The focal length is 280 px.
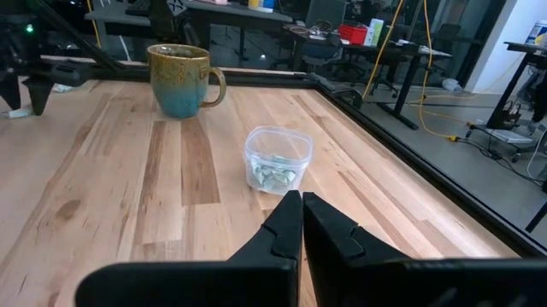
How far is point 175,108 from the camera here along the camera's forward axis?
0.48 m

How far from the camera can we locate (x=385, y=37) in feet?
8.31

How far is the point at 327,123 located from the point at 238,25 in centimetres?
84.8

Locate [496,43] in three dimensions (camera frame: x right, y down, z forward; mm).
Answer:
(3123, -1611, 3911)

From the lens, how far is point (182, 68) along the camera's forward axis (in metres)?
0.44

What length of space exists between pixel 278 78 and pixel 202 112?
32.2 cm

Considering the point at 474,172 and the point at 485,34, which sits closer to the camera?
the point at 474,172

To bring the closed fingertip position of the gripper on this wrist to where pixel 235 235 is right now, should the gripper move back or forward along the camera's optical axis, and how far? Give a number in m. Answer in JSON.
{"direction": "forward", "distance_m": 0.175}

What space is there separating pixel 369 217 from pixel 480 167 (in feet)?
8.87

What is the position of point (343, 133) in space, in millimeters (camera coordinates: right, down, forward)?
(129, -43, 549)

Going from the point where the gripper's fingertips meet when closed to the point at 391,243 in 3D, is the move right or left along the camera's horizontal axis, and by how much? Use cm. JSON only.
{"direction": "right", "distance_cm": 11.5}

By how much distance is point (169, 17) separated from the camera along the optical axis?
0.57m

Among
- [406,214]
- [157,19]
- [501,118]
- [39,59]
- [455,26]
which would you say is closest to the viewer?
[406,214]

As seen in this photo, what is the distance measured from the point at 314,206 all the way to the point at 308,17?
350.7 centimetres

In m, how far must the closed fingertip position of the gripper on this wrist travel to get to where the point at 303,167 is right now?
0.22

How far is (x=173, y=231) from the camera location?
10.90 inches

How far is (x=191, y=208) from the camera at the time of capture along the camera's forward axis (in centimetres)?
30.9

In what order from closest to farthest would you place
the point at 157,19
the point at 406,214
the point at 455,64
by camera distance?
the point at 406,214, the point at 157,19, the point at 455,64

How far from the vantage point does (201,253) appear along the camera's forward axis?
258mm

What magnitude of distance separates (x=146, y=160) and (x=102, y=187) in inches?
2.74

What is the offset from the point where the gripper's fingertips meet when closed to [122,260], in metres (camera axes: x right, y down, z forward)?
(-0.148, 0.075, 0.132)

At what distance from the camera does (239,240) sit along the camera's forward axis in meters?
0.28

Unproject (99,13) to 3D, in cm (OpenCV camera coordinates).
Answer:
(-72.1, -57.3, 109.9)

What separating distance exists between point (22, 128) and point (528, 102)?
3.97 m

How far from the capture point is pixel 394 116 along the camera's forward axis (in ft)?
10.61

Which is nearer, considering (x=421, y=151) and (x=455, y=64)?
(x=421, y=151)

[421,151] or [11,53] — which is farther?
[421,151]
